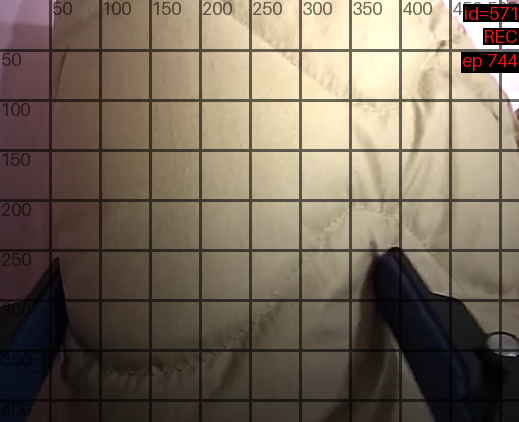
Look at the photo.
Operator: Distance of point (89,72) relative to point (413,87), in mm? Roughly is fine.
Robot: 104 mm
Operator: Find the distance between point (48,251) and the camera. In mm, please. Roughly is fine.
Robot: 161 mm
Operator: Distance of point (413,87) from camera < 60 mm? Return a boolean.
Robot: false
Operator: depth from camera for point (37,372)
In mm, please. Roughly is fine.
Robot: 82 mm
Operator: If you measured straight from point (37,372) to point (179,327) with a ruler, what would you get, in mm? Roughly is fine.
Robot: 33 mm
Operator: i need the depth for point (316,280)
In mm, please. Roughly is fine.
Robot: 105 mm
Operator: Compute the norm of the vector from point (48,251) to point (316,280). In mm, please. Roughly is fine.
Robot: 111 mm
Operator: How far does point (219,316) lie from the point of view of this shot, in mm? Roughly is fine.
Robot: 92 mm
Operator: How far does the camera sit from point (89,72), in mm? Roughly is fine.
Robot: 106 mm
